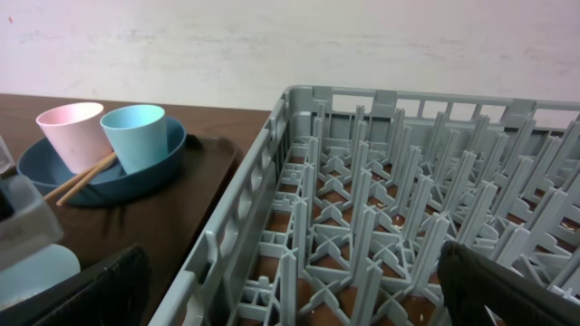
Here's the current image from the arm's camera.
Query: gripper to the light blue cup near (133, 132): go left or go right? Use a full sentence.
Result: For alignment with the light blue cup near (133, 132), the direction of travel is left.
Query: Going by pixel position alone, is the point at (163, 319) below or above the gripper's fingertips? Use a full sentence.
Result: In the image, the point at (163, 319) is below the gripper's fingertips.
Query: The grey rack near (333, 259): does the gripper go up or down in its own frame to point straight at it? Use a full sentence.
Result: For pointing at the grey rack near (333, 259), the required vertical shift in the gripper's own frame is down.
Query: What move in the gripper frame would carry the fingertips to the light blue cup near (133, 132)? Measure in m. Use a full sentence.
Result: In the end effector's own frame, reaching the light blue cup near (133, 132) takes a move of 0.184 m to the left, 0.041 m down and 0.256 m forward.
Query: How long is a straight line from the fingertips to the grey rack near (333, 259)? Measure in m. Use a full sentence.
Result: The gap between the jaw tips and the grey rack near (333, 259) is about 0.206 m.
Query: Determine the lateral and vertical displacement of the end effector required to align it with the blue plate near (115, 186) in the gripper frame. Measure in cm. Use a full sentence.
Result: The alignment correction needed for the blue plate near (115, 186) in gripper coordinates is 19.9 cm to the left and 9.5 cm down.
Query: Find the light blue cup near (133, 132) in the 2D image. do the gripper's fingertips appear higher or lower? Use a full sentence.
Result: The gripper's fingertips are lower in the 2D image.
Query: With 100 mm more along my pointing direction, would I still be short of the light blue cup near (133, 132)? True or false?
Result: True
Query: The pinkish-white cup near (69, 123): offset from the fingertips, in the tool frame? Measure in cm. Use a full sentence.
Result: Using the gripper's own axes, the move from the fingertips to the pinkish-white cup near (69, 123) is 26.5 cm to the left, 3.3 cm down and 26.5 cm forward.
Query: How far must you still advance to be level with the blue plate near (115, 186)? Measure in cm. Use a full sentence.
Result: In the pointing direction, the distance still to close between the jaws and the blue plate near (115, 186) is 22.1 cm.
